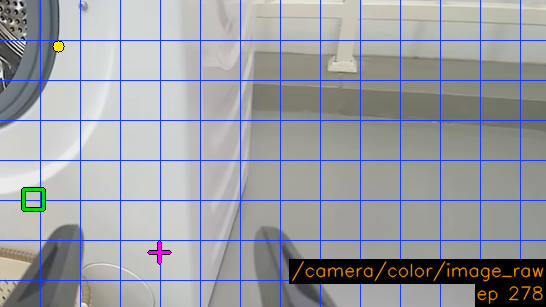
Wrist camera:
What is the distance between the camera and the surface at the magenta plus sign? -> 53.0 cm
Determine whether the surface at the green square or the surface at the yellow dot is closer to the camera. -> the surface at the yellow dot
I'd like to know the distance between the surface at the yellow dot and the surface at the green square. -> 19.2 cm
